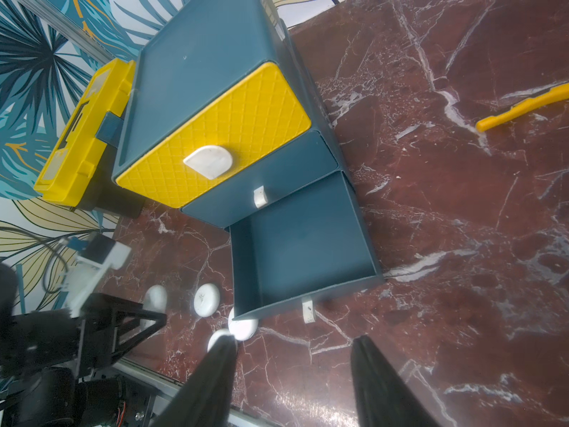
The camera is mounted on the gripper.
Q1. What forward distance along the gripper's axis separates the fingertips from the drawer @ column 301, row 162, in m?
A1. About 0.190 metres.

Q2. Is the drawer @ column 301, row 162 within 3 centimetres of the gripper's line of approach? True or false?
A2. True.

